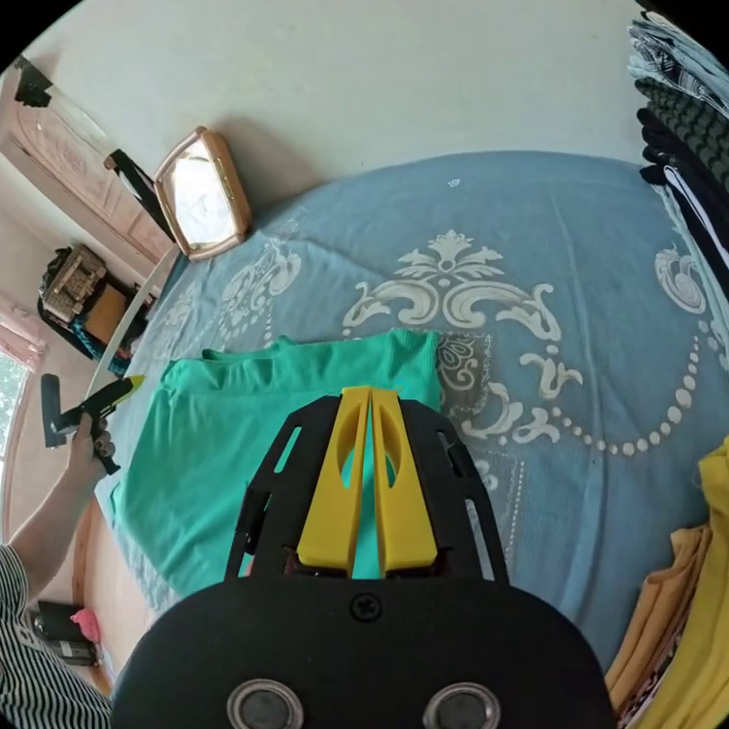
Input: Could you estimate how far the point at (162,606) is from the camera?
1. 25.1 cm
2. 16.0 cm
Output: 1. 25.1 cm
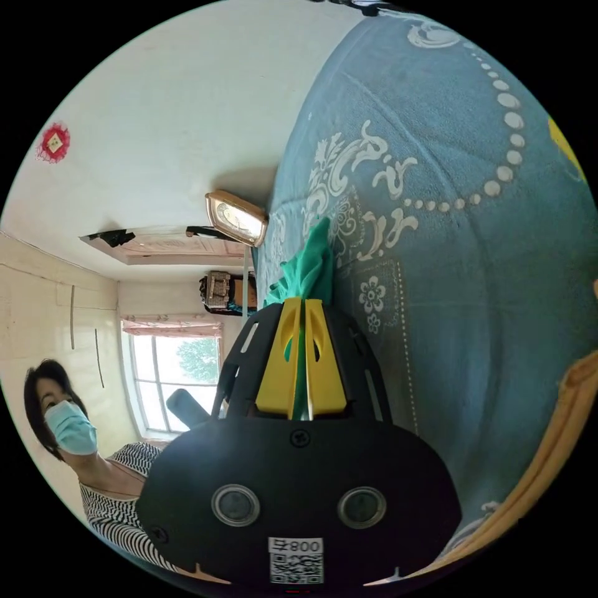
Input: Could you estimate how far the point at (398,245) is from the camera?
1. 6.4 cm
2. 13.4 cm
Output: 2. 13.4 cm
